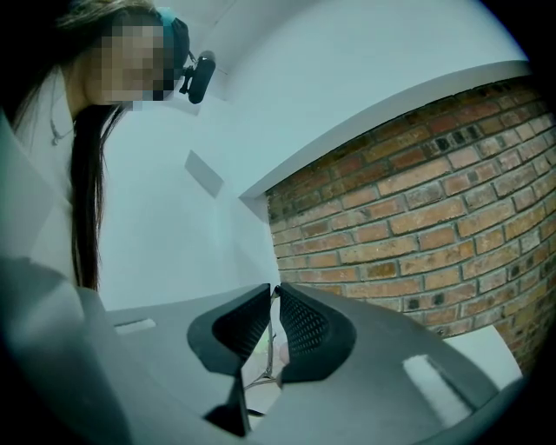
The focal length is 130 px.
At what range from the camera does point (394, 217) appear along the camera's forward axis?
30.1cm

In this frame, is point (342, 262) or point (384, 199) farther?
point (342, 262)

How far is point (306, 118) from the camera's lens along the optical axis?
0.328m

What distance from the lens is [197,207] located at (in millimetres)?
493

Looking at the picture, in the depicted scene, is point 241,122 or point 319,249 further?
point 241,122

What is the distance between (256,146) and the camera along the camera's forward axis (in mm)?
476

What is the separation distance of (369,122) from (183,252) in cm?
74.2

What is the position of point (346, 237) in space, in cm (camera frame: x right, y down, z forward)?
(22.1, 5.7, 39.6)

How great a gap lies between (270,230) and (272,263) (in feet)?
0.523

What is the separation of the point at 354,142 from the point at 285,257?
1.739 feet

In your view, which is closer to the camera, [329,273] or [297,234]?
[329,273]

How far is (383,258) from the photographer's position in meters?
0.313

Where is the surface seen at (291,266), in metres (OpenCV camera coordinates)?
(0.056, 0.198, 0.541)

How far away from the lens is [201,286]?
411mm

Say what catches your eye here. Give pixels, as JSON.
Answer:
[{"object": "thin wire", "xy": [270, 343]}]

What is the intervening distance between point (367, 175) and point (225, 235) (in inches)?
22.16

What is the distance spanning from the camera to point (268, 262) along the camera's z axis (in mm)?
584

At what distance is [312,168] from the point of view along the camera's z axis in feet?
1.615
